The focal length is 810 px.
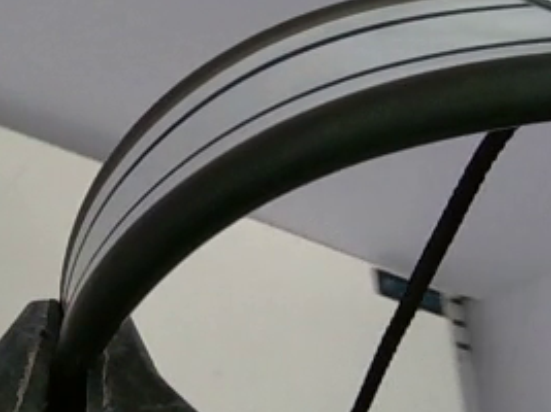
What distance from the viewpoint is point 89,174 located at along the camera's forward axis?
29.22 inches

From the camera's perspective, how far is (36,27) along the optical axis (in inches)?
23.88

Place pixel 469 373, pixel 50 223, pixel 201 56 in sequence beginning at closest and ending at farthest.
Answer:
pixel 201 56 < pixel 50 223 < pixel 469 373

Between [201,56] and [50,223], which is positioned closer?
[201,56]

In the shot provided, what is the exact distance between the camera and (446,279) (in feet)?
3.234

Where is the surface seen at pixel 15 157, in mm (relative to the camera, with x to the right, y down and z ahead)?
(-230, -44, 698)

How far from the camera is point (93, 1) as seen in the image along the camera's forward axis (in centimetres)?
58.8

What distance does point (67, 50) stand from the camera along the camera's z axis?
629mm

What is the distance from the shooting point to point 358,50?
103 mm

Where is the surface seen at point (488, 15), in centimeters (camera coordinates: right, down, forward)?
(2.4, -2.2, 10.2)

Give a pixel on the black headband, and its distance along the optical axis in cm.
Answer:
[292,114], 10.0 cm

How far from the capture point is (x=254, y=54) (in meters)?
0.112

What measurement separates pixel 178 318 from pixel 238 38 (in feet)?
0.847

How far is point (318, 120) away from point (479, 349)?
0.968 m

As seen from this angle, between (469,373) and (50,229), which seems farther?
(469,373)

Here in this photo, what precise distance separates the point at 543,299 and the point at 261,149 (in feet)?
3.070

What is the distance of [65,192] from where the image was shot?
716 millimetres

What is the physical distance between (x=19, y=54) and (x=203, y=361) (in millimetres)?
313
